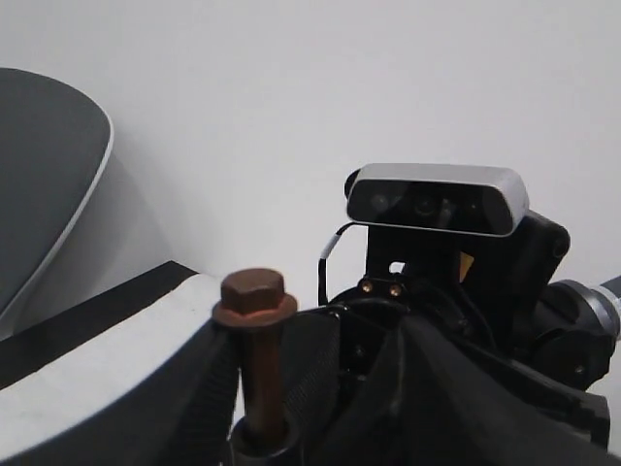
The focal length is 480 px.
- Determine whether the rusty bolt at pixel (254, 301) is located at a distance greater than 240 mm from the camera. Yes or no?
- no
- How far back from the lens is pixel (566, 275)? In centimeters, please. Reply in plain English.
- Seen from the camera, pixel (566, 275) lies at a depth of 66.2 cm.
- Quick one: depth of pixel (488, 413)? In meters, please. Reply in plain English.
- Pixel (488, 413) is at a depth of 0.075 m.
